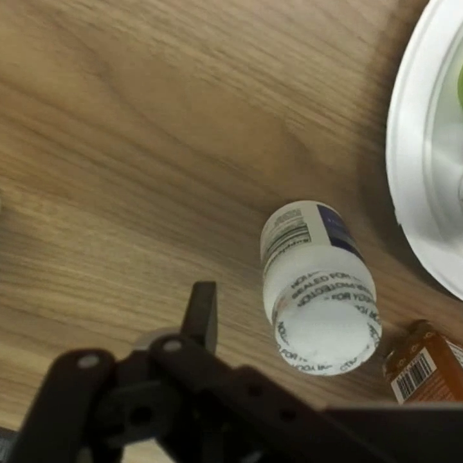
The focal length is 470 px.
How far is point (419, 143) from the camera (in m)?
0.209
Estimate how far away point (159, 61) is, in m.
0.210
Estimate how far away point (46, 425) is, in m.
0.088
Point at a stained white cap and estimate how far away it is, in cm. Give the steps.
Position in the image: (326, 314)
Edge pixels: (275, 334), (378, 311)
Apparent size = √((378 - 275)² + (334 - 311)²) = 106 px
Physical size ≈ 3.8 cm
Depth = focal length × physical size / apparent size = 470 × 3.8 / 106 = 16.8 cm
